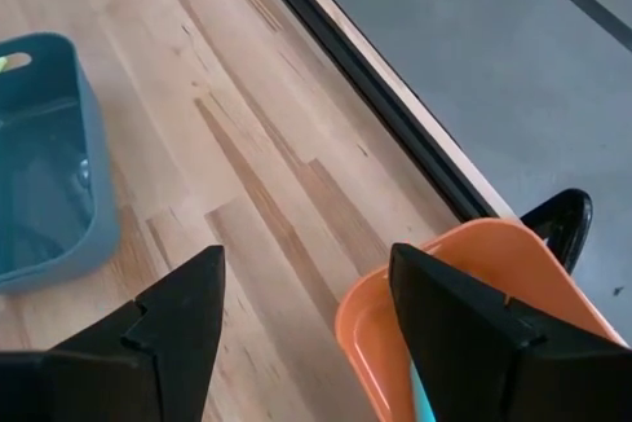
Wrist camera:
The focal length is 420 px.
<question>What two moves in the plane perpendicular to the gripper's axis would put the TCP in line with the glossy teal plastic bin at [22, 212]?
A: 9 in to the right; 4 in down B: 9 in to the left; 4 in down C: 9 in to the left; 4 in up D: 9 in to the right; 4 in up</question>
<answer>B</answer>
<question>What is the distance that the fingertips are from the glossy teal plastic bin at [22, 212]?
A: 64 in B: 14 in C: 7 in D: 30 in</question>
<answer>B</answer>
